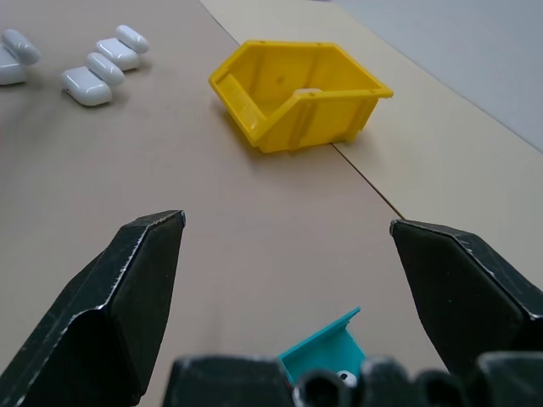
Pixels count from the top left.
Prompt: Find the distance between the teal tray and the camera. A rough figure will do. Tell me briefly.
Response: The distance between the lens and the teal tray is 0.21 m.

Prompt: Locate a yellow bin and estimate the distance from the camera (metres).
Response: (297, 102), 0.30 m

